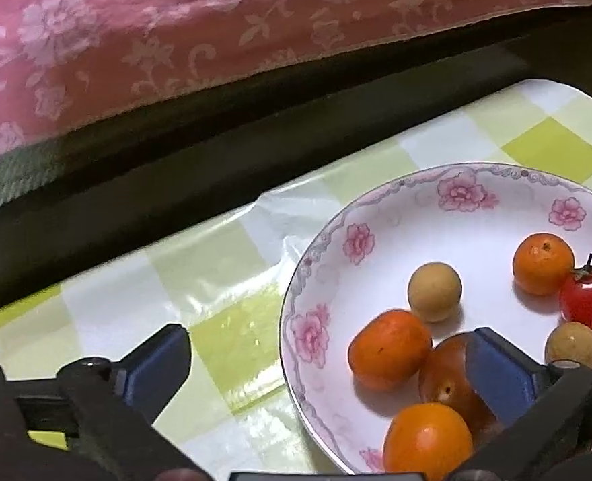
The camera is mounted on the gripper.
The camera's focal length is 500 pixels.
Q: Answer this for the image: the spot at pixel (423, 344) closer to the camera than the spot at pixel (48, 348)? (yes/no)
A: yes
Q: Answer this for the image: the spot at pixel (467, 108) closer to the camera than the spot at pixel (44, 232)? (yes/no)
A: no
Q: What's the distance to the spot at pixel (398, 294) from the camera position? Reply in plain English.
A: It's 23.5 cm away.
